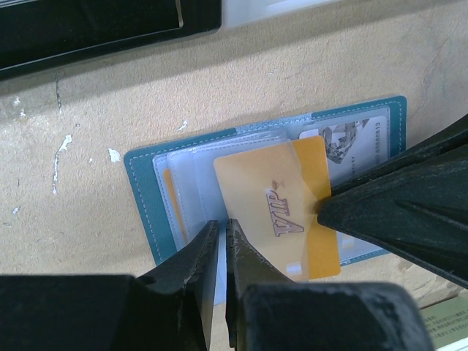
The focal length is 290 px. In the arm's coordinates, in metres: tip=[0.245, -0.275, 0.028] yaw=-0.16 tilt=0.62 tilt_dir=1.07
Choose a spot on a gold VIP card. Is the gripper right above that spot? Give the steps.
Gold VIP card: pixel (278, 212)
Going straight down, the gripper lands at: (216, 215)
Error right in the image ~ 0.028 m
Error up in the image ~ 0.007 m
Image right, in the arm's axes = (cos(yaw), sin(yaw)) = (cos(-0.16), sin(-0.16)) = (0.987, -0.159)
Image up, in the arm's axes = (-sin(yaw), cos(yaw)) = (0.159, 0.987)
Move = error right * image right + error up * image up = 0.028 * (0.987, -0.159) + 0.007 * (0.159, 0.987) = (0.029, 0.002) m
Goal = tip + move = (0.245, -0.275) + (0.029, 0.002) = (0.274, -0.273) m
Length of the move = sqrt(0.029**2 + 0.002**2) = 0.029 m
Lined up (within 0.02 m)? 0.029 >= 0.02, so no
